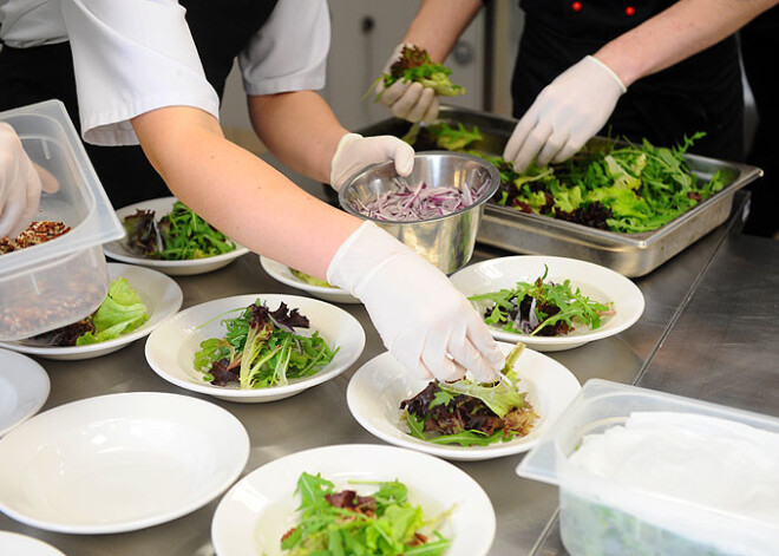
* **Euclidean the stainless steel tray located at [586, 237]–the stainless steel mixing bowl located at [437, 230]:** 26 cm
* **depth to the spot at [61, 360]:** 143 cm
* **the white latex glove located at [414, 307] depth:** 125 cm
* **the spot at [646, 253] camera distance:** 155 cm
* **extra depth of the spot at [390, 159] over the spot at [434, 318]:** 29 cm
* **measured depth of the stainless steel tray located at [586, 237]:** 158 cm
